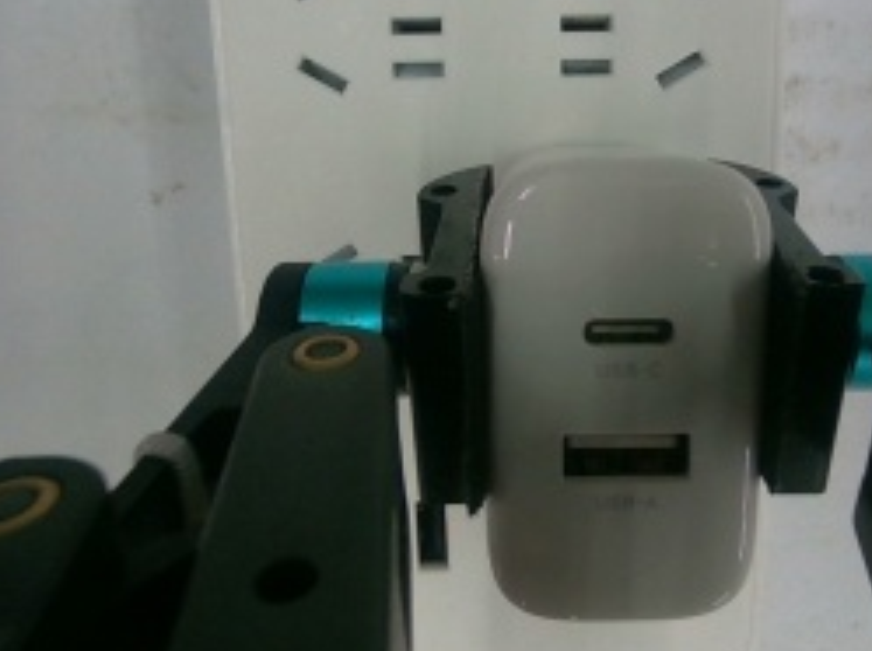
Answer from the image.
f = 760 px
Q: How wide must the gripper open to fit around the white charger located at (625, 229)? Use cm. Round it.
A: ~3 centimeters
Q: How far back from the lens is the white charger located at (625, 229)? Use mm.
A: ~90 millimeters
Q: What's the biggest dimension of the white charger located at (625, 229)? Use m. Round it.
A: ~0.06 meters
